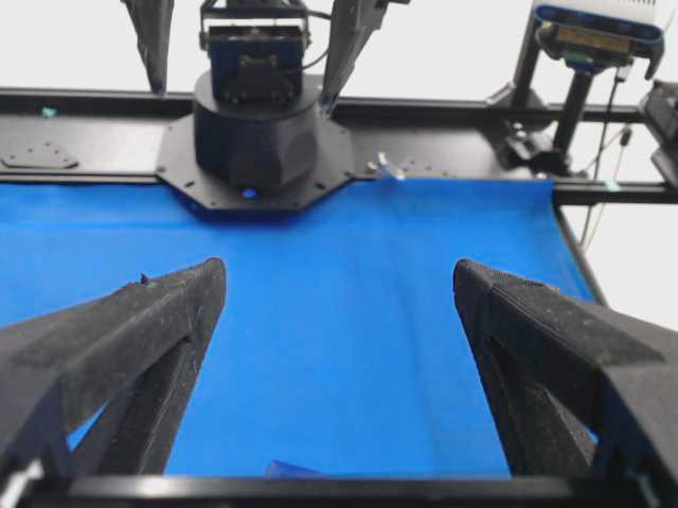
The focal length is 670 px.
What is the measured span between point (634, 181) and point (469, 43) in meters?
0.378

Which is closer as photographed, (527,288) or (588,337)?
(588,337)

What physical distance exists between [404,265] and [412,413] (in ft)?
0.537

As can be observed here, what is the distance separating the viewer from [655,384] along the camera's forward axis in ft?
0.292

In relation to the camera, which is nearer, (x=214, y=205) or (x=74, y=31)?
(x=214, y=205)

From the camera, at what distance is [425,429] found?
504 millimetres

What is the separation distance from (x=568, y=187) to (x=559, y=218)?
4.1 centimetres

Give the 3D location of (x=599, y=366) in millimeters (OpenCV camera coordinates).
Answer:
(37, 16, 92)

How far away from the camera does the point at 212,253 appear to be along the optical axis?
2.058ft

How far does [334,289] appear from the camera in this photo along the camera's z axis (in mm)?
605

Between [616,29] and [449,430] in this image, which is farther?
[449,430]

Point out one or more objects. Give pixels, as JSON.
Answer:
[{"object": "block", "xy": [291, 468]}]

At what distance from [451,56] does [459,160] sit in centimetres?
26.9

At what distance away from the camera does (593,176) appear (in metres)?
0.749

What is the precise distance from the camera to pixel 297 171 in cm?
67.9

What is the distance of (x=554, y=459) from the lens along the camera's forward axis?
4.82 inches

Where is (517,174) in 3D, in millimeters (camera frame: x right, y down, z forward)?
(215, -86, 765)

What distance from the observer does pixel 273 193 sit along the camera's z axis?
66.3 centimetres
